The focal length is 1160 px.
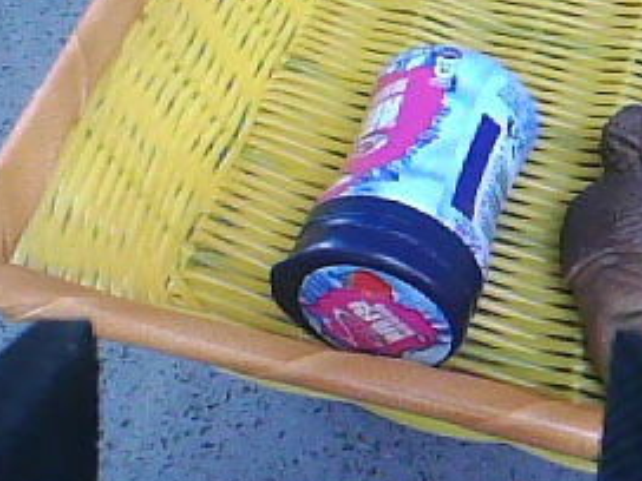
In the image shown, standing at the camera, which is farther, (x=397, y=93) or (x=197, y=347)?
(x=397, y=93)

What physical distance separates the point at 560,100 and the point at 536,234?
0.186 feet

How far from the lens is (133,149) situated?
30.2 cm

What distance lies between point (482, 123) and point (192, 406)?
0.353ft

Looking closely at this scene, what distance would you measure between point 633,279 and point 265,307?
9.7 centimetres

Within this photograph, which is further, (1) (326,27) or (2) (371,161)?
(1) (326,27)

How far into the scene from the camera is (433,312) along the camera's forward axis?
273 millimetres

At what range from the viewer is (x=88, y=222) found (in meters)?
0.282

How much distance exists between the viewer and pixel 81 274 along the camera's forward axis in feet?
0.906

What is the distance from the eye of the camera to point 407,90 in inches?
12.12

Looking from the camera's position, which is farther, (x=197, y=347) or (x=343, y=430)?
(x=343, y=430)

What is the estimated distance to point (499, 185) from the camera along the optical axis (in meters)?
0.302

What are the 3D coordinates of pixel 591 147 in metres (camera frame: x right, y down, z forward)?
(0.084, -0.029, 0.358)

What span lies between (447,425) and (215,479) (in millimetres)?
84

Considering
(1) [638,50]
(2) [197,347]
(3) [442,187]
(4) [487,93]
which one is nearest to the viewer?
(2) [197,347]

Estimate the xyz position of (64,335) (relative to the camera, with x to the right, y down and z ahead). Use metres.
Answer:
(-0.023, 0.009, 0.109)

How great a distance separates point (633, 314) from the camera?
0.293 m

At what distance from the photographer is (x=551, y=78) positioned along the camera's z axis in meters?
0.373

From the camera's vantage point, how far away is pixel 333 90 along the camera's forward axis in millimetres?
366

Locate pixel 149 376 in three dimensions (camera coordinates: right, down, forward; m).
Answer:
(-0.046, 0.036, 0.322)

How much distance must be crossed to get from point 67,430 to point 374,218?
17.6 cm

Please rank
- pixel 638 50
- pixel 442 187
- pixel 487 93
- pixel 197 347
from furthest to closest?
pixel 638 50 > pixel 487 93 > pixel 442 187 > pixel 197 347
